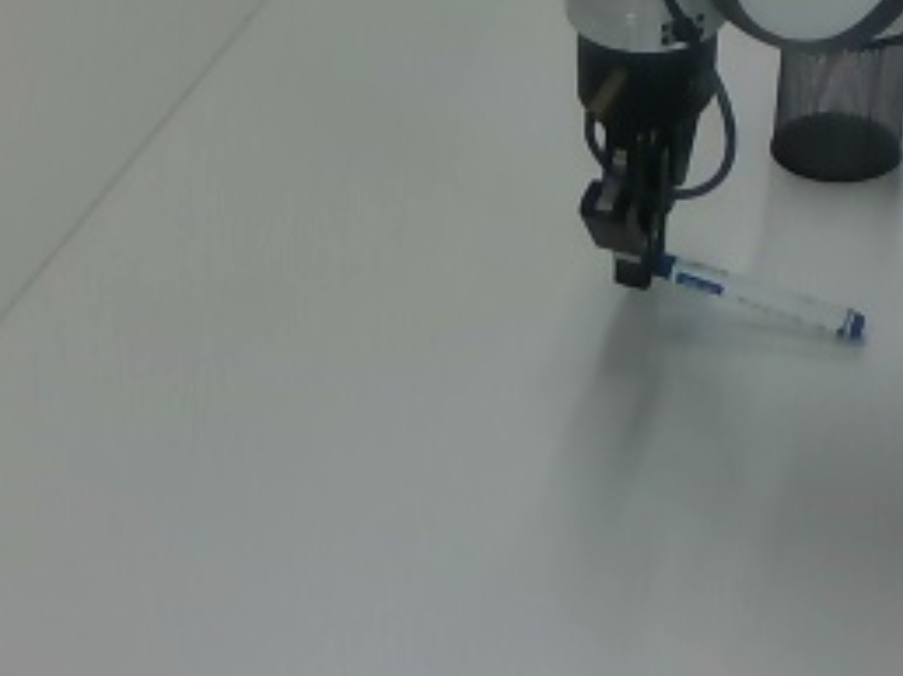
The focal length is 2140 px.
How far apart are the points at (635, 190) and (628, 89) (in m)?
0.072
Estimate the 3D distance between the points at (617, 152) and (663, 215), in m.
0.093
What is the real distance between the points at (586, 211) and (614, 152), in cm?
3.6
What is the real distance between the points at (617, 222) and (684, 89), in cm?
7.9
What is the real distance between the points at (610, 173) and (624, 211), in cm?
2.5
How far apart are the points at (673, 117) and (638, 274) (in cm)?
12.1
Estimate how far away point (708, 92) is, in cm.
113.4
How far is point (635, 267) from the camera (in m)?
1.213
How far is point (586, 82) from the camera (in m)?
1.135
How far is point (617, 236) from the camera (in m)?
1.162
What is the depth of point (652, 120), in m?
1.127
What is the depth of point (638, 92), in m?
1.116
